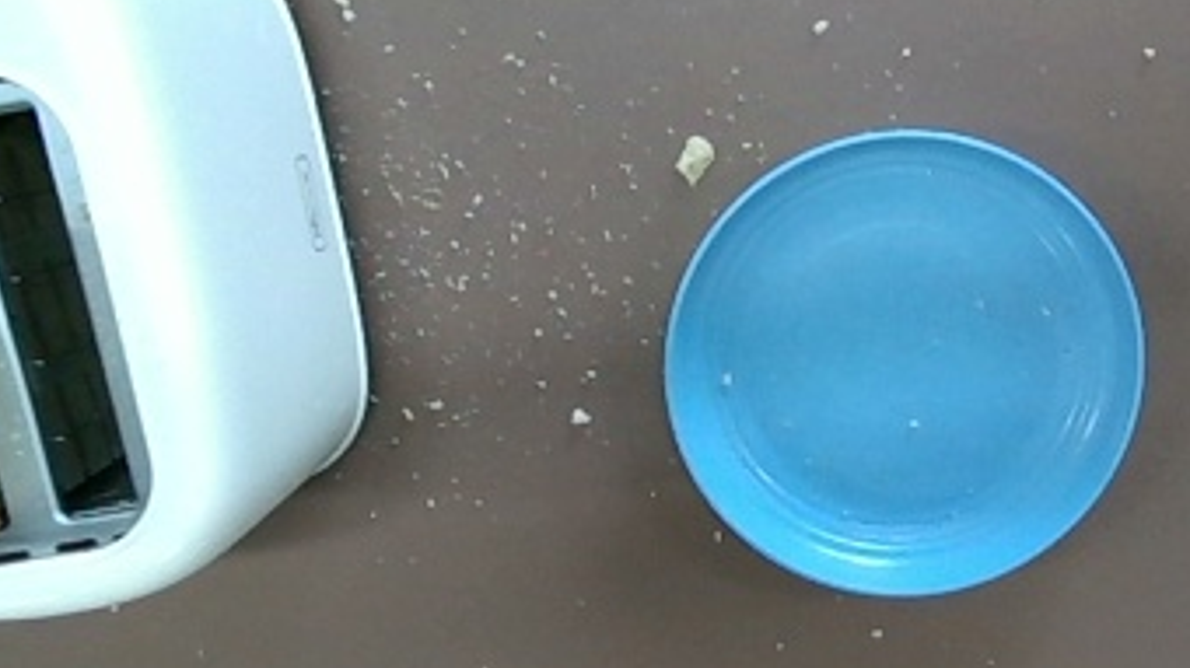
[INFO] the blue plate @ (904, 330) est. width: 19.7 cm
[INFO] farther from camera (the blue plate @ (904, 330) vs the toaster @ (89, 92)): The blue plate
